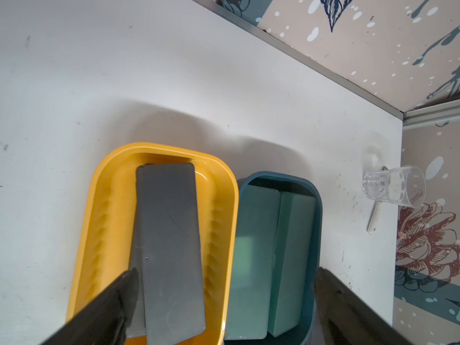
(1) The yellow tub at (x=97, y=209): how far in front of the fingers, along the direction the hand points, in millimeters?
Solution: That'd be 101 mm.
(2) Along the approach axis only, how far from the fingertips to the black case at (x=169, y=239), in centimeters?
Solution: Approx. 10.2 cm.
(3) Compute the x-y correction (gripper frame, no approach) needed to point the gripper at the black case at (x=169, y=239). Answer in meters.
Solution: It's 0.066 m to the left and 0.079 m down in the gripper's frame.
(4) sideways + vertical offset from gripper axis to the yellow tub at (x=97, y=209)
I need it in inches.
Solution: The in-plane displacement from the gripper axis to the yellow tub at (x=97, y=209) amounts to 5.4 in to the left and 1.6 in down.
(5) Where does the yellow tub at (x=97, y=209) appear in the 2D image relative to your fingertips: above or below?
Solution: In the 2D image, the yellow tub at (x=97, y=209) is above the fingertips.
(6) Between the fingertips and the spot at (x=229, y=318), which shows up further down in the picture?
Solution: The spot at (x=229, y=318) is further down in the picture.
